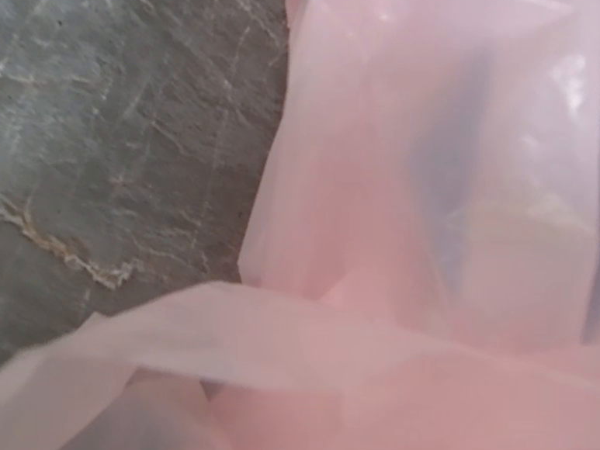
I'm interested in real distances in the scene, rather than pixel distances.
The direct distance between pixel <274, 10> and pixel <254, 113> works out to 0.020 m.
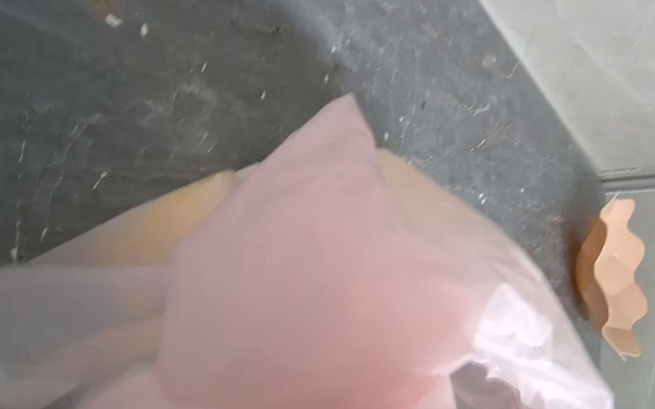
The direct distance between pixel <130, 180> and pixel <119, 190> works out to 0.007 m.
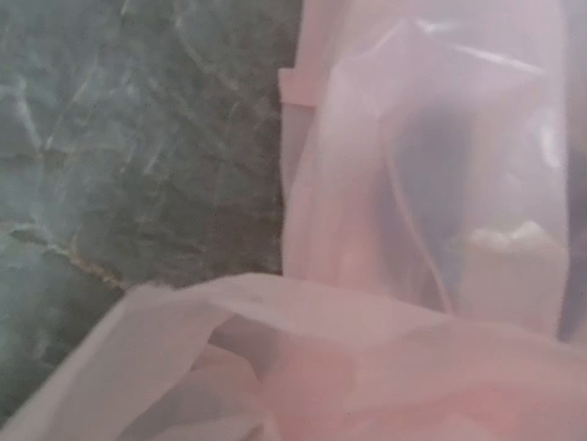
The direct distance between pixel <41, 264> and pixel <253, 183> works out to 0.056 m.
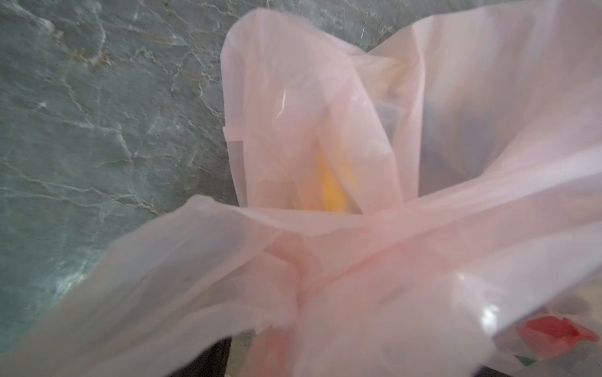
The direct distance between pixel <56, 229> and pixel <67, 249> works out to 0.009 m.
